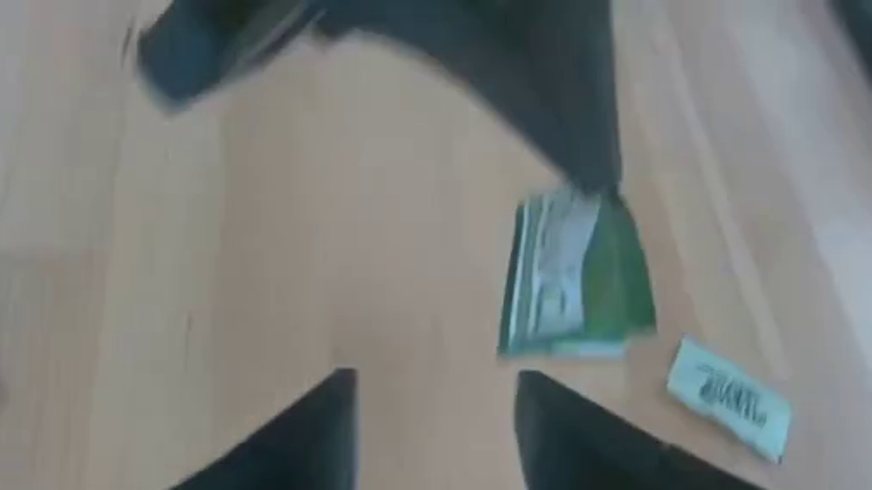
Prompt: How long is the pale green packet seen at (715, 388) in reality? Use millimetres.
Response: It's about 62 mm long.

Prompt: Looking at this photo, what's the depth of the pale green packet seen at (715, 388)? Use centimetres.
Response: Around 27.3 cm.

